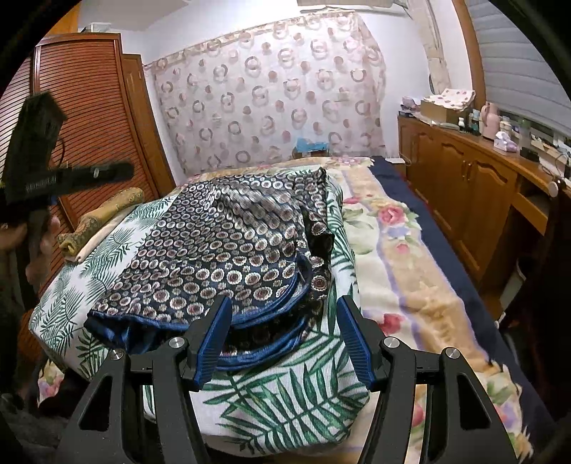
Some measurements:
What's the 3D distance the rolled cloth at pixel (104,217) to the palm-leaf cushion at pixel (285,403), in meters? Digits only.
0.594
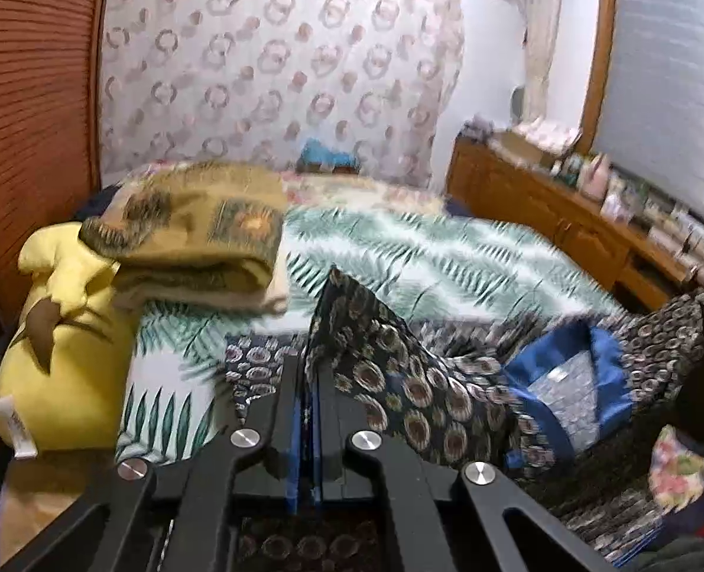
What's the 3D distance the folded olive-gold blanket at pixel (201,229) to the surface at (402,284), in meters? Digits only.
0.221
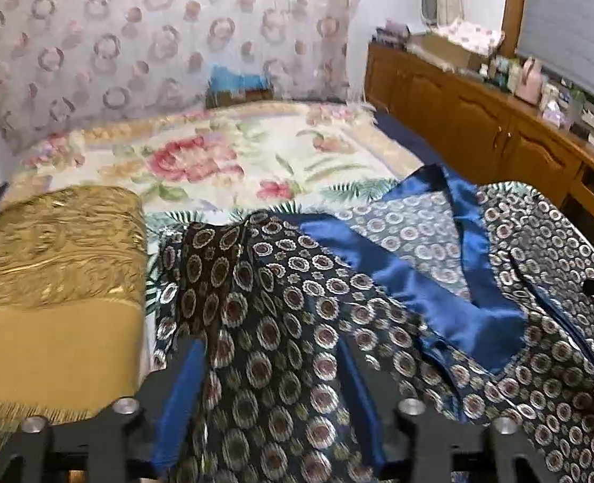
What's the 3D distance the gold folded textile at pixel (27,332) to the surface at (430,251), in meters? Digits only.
0.281
